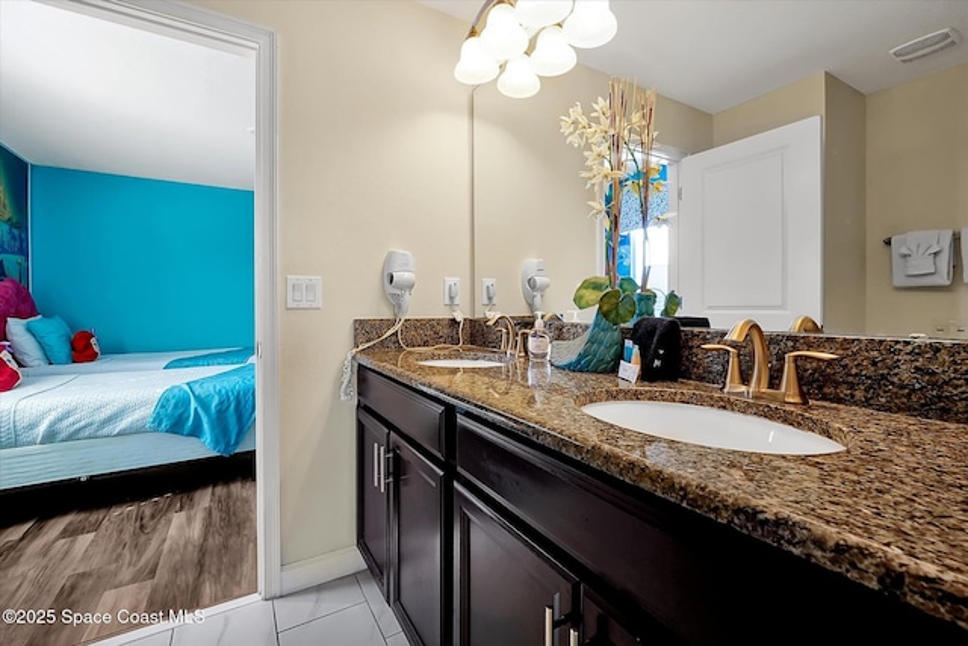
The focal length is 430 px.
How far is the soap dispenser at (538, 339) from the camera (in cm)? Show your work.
Opposite edges: (540, 312), (537, 360)
Physical span ≈ 16.1 cm
Apparent span = √((540 − 537)² + (360 − 312)²) = 48 px
Depth = focal length × physical span / apparent span = 430 × 16.1 / 48 = 144.2 cm
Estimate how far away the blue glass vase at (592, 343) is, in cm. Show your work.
Opposite edges: (551, 343), (622, 343)
Physical span ≈ 19.4 cm
Apparent span = 622 − 551 = 71 px
Depth = focal length × physical span / apparent span = 430 × 19.4 / 71 = 117.5 cm
